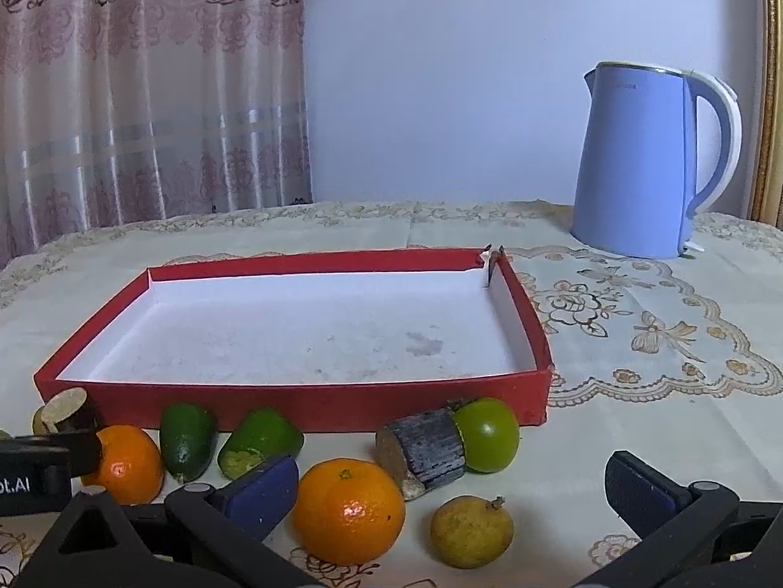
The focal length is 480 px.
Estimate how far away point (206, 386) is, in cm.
22.0
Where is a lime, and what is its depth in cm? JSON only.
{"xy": [487, 423], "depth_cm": 21.3}
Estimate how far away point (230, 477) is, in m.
0.202
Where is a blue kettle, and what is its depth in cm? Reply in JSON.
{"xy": [639, 199], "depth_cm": 50.6}
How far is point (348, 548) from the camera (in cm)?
16.0
